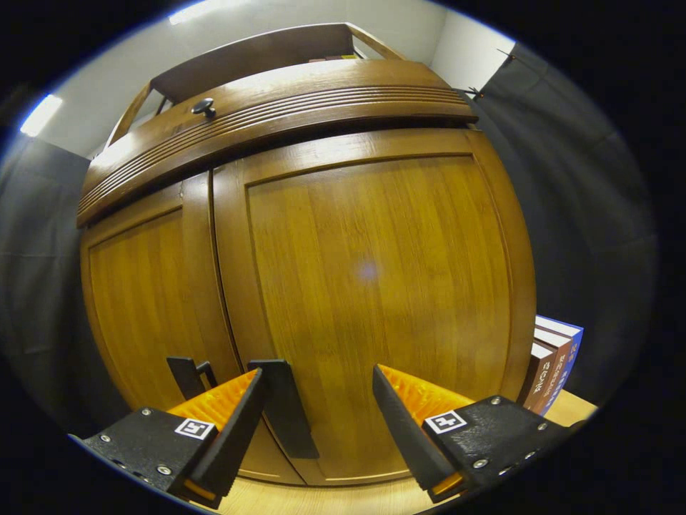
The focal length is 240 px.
Q: Depth to the spot at [219, 152], please. Report lengths in inches. A rough figure will do.
A: 7 in
Q: I want to know how far the spot at [380, 243] is from the camera. Report lengths in inches. A rough figure will do.
A: 7 in
Q: how far away is the spot at [228, 265] from the camera in this shot
Report lengths in inches. A rough figure will do.
A: 7 in
Q: What distance separates the spot at [319, 354] from the camera? Report lengths in inches. A rough figure will do.
A: 7 in
Q: I'm wondering how far the spot at [219, 152] is from the spot at [228, 265]. Report lengths in inches. A rough figure will do.
A: 5 in
